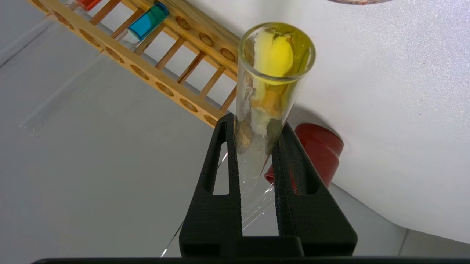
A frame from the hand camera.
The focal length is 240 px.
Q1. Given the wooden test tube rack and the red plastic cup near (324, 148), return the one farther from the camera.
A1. The red plastic cup sits farther back.

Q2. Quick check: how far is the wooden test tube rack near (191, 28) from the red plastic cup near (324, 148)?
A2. They're about 21.2 centimeters apart.

